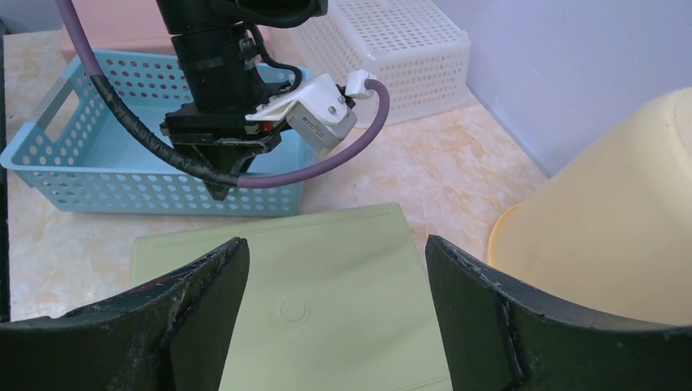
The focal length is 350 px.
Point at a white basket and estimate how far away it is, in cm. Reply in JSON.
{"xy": [395, 38], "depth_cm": 53.1}
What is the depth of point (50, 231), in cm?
39.3
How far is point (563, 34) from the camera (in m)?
0.511
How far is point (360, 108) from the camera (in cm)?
54.1
